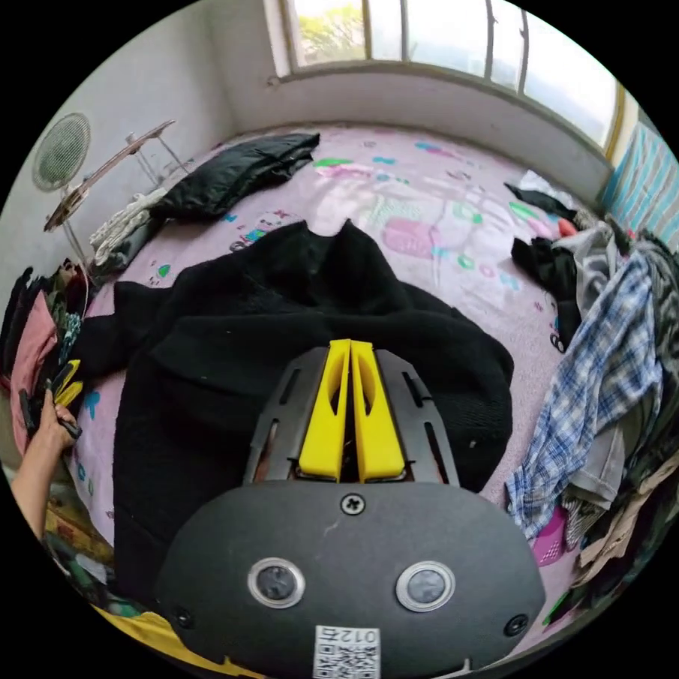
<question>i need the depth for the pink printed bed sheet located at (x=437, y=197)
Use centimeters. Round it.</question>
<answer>47 centimeters</answer>
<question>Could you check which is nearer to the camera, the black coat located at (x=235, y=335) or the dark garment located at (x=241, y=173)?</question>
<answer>the black coat</answer>
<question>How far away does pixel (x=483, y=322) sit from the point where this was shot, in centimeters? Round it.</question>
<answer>30 centimeters</answer>
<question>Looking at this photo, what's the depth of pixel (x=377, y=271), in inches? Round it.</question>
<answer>11 inches</answer>
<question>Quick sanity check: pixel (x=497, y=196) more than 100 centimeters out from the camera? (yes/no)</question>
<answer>no</answer>
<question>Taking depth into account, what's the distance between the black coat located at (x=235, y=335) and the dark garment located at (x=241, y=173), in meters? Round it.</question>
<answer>0.57 meters</answer>
